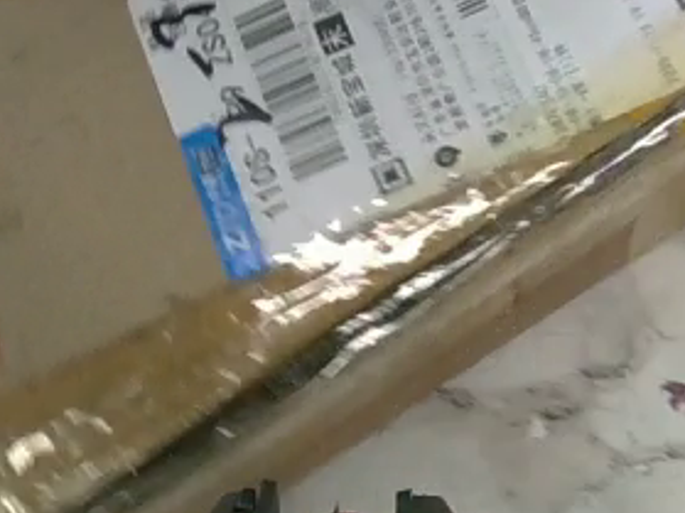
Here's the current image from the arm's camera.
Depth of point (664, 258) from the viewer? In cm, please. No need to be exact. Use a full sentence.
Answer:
From the viewpoint of this photo, point (664, 258) is 31 centimeters away.
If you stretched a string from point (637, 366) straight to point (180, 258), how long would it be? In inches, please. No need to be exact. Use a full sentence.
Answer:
Point (637, 366) and point (180, 258) are 7 inches apart.
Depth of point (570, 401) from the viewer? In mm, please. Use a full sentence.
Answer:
The distance between the lens and point (570, 401) is 308 millimeters.
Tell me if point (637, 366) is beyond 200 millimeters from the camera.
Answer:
yes
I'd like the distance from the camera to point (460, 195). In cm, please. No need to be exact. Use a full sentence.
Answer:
Point (460, 195) lies at roughly 20 centimeters from the camera.
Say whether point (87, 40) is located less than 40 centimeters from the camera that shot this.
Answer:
yes
